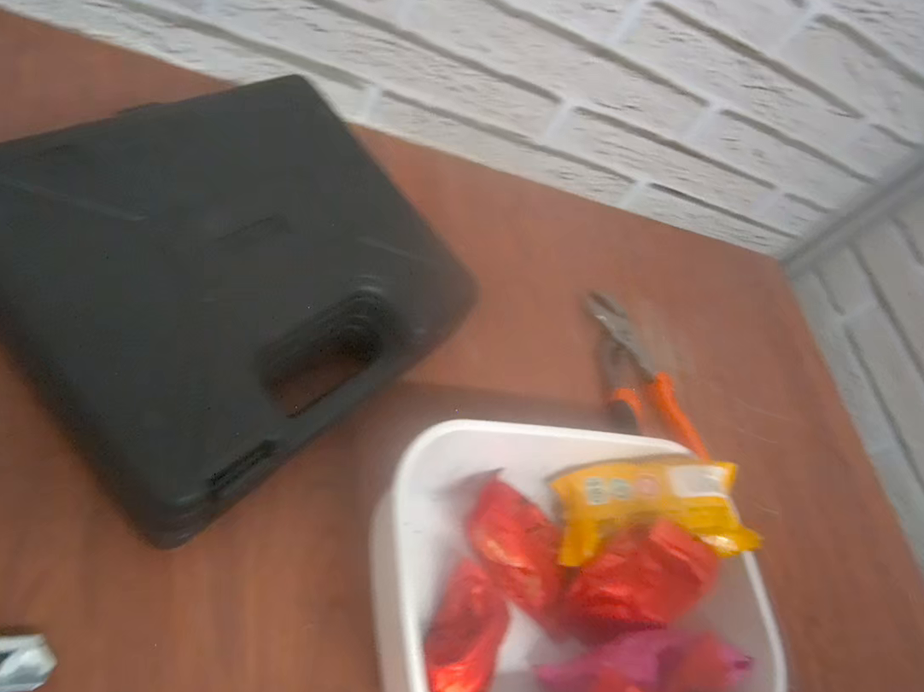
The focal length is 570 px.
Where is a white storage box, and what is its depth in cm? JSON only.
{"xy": [442, 471], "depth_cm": 33.6}
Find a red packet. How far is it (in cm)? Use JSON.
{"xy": [653, 571], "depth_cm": 33.0}
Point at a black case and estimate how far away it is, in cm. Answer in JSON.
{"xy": [180, 251], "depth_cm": 28.4}
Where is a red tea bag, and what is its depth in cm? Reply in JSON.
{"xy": [511, 528], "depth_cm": 34.4}
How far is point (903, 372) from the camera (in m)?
0.63
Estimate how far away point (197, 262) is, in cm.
28.5
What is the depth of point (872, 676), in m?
0.46
